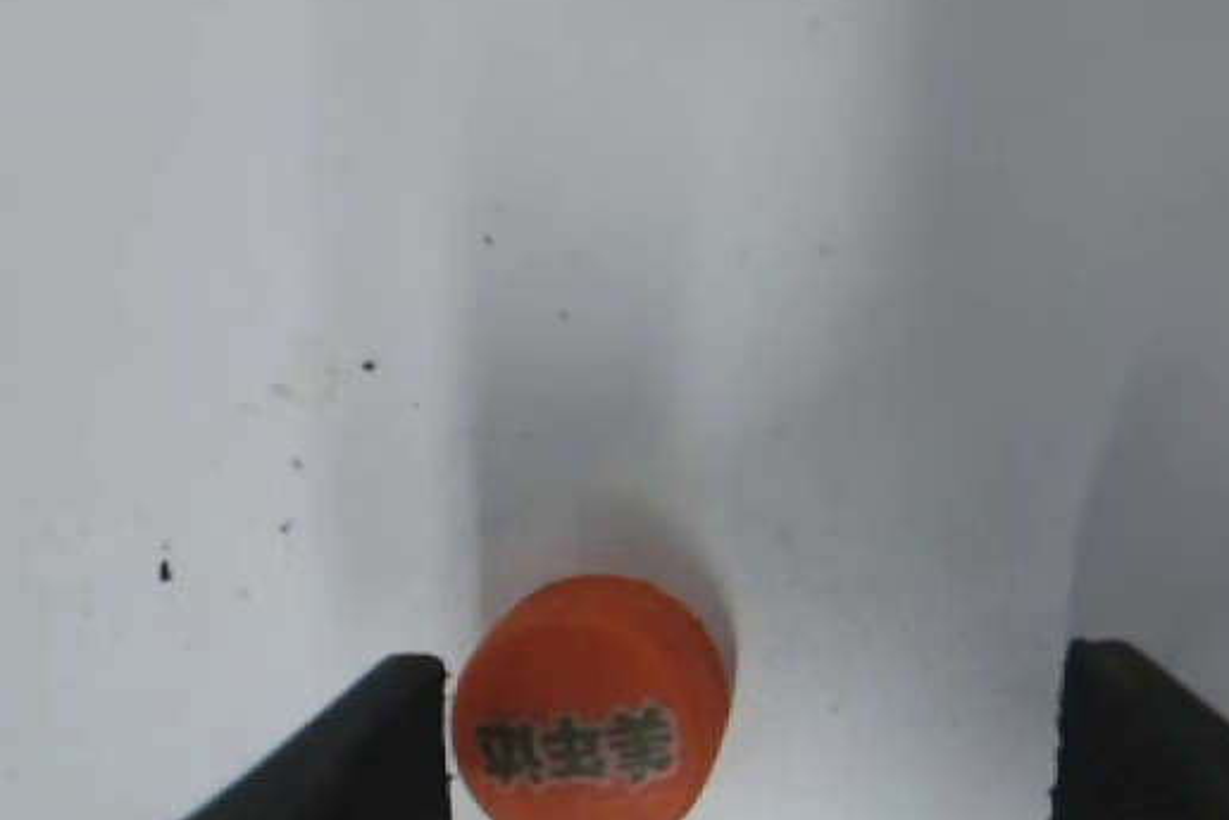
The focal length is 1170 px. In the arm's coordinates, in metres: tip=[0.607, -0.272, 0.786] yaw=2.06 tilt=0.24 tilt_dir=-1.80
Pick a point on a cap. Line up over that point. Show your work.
Cap: at (591, 713)
Where the gripper would land: (772, 695)
Gap right in the image ≈ -0.017 m
Gap up in the image ≈ 0.002 m
Image right, in the arm's axes = (cos(yaw), sin(yaw)) = (cos(2.06), sin(2.06)) = (-0.470, 0.883)
Image up, in the arm's axes = (-sin(yaw), cos(yaw)) = (-0.883, -0.470)
Move = gap right × image right + gap up × image up = -0.017 × (-0.470, 0.883) + 0.002 × (-0.883, -0.470) = (0.006, -0.016) m
Goal = tip + move = (0.607, -0.272) + (0.006, -0.016) = (0.613, -0.288) m
Length of the move = √(0.006² + (-0.016)²) = 0.017 m
Lined up to begin with (within 0.02 m)? 0.017 < 0.02, so yes
